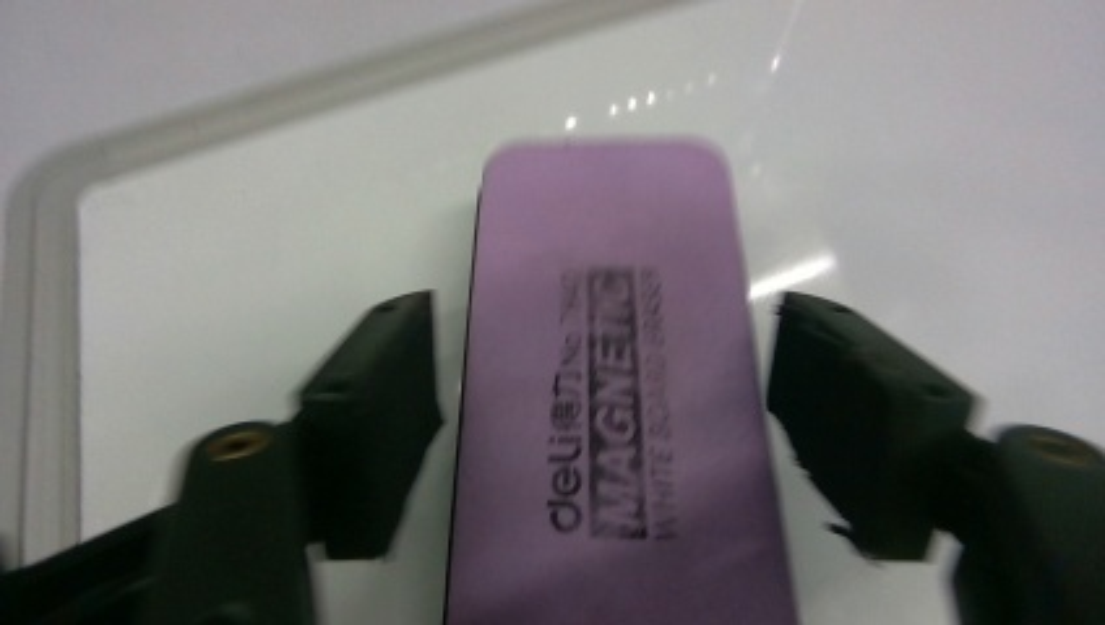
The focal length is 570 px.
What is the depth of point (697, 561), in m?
0.074
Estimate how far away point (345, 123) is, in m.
0.162
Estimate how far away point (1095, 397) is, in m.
0.119
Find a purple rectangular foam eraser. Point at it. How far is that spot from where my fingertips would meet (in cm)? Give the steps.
Where the fingertips would meet: pixel (600, 350), depth ≈ 11.4 cm
Purple rectangular foam eraser: pixel (616, 514), depth ≈ 7.6 cm
Ahead = object depth − fingertip depth = 7.6 − 11.4 = -3.8 cm
Right of the fingertips ≈ -0.1 cm
Down from the fingertips ≈ 2.0 cm
Straight-line distance = √(ahead² + right² + down²) = √((-3.8)² + (-0.1)² + 2.0²) = 4.3 cm
